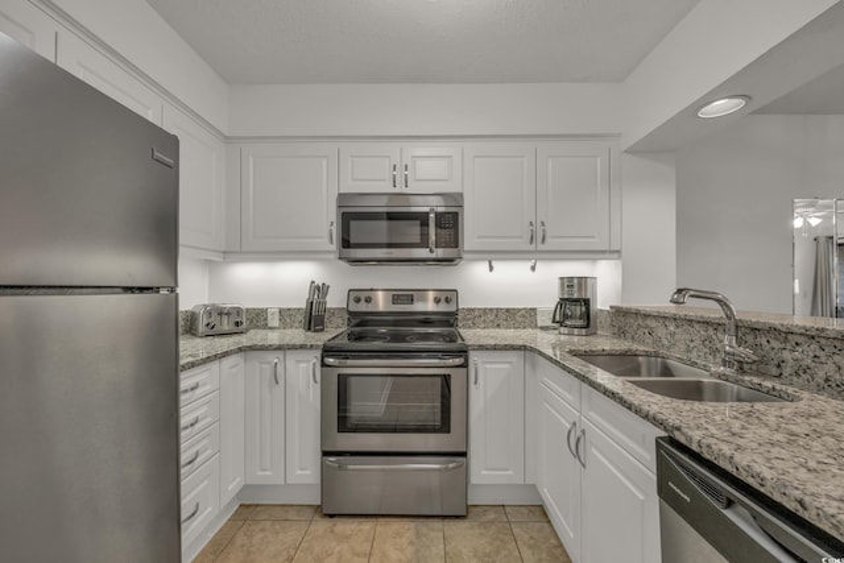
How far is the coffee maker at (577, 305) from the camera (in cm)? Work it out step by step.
Edge pixels: (574, 276), (574, 335)
Real size ≈ 36.7 cm
Apparent size = 335 − 276 = 59 px
Focal length ≈ 390 px
Depth = focal length × real size / apparent size = 390 × 36.7 / 59 = 242.6 cm
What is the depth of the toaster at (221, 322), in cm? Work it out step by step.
Edge pixels: (189, 320), (246, 320)
Real size ≈ 34.8 cm
Apparent size = 246 − 189 = 57 px
Depth = focal length × real size / apparent size = 390 × 34.8 / 57 = 238.1 cm
